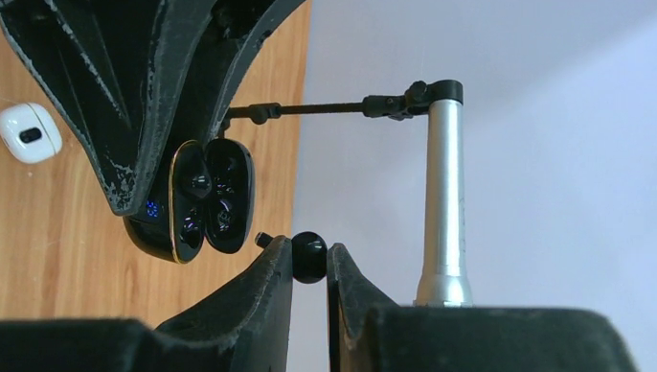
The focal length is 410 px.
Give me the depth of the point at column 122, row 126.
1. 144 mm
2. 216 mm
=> 1
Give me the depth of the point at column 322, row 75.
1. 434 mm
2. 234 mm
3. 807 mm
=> 3
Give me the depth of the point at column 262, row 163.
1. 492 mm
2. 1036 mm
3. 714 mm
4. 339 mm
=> 3
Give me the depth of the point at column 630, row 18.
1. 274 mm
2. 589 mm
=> 2
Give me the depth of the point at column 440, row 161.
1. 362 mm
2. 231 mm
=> 1
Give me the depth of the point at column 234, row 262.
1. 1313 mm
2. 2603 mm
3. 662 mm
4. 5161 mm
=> 3
